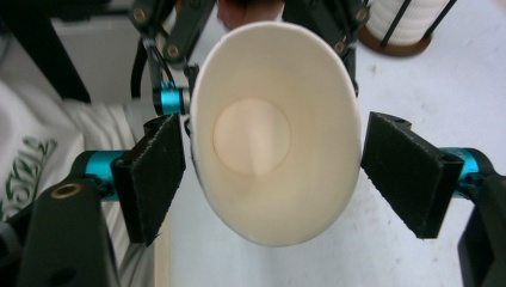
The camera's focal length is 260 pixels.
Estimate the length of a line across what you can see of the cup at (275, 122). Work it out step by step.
Actual size ≈ 9.1 cm
Endpoints: (275, 22), (275, 245)
Size in the image = 245 - 22 = 223 px
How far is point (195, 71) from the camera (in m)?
0.126
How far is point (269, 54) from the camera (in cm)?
10.9
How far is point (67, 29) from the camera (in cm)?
126.7
